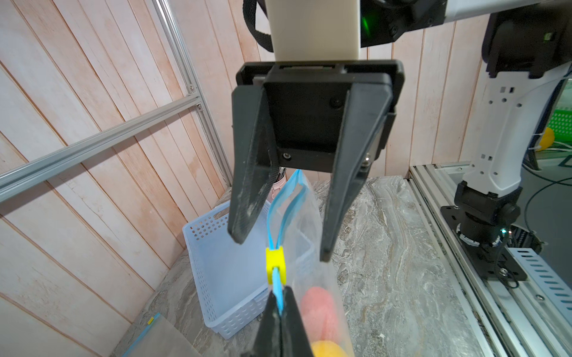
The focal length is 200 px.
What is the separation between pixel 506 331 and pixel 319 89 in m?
0.479

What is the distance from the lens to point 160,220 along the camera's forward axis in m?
0.567

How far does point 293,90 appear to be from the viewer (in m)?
0.112

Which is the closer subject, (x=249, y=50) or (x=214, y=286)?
(x=214, y=286)

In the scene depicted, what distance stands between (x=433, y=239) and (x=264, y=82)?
55.2 centimetres

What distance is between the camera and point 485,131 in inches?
13.11

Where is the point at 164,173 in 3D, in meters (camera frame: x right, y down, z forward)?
(-0.344, -0.025, 0.594)

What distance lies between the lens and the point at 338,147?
97 mm

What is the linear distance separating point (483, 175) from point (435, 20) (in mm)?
323

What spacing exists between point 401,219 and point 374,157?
50.6 cm

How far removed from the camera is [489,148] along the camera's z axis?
335mm

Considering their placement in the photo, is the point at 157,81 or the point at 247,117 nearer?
the point at 247,117

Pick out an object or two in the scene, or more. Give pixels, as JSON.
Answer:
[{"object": "zipper", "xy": [280, 213]}]

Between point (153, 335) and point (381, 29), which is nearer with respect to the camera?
point (381, 29)

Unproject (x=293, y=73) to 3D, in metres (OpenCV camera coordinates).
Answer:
(0.007, -0.058, 0.113)

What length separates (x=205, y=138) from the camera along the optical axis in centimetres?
76.6

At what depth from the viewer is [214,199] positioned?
78.5 cm

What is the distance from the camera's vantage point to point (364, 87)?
0.322 feet
